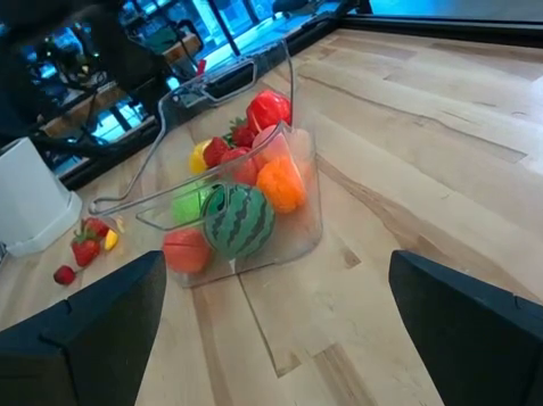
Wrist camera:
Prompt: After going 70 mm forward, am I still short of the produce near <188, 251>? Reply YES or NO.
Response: YES

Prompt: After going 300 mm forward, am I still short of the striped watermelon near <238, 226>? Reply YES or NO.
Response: NO

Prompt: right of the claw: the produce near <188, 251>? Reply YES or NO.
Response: NO

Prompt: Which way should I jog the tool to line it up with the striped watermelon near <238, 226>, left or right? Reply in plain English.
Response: To reach the striped watermelon near <238, 226>, the hand has to go left.

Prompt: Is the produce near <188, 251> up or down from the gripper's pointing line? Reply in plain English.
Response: To aim directly at the produce near <188, 251>, the end effector must shift, in its own frame, down.

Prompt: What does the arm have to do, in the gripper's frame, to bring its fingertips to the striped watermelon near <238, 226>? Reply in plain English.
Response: The TCP reaches the striped watermelon near <238, 226> after a tool-frame translation of 23 mm to the left, 61 mm down and 167 mm forward.

